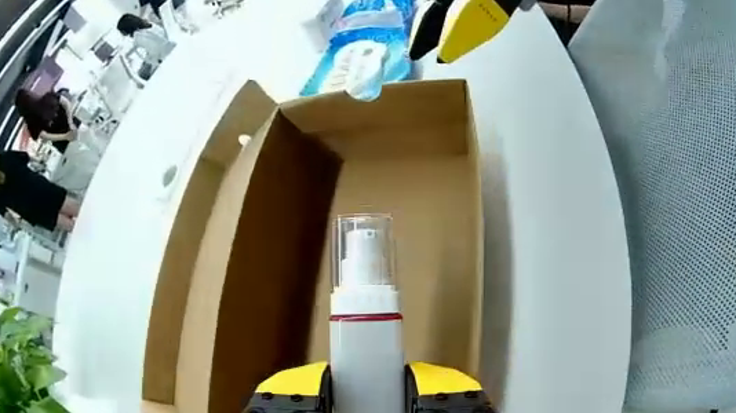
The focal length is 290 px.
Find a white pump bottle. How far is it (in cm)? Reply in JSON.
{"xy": [367, 377], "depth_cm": 9.5}
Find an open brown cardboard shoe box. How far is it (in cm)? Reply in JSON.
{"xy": [429, 226], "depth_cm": 24.0}
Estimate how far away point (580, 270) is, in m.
0.193
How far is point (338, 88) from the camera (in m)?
0.286
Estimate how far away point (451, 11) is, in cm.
11.8
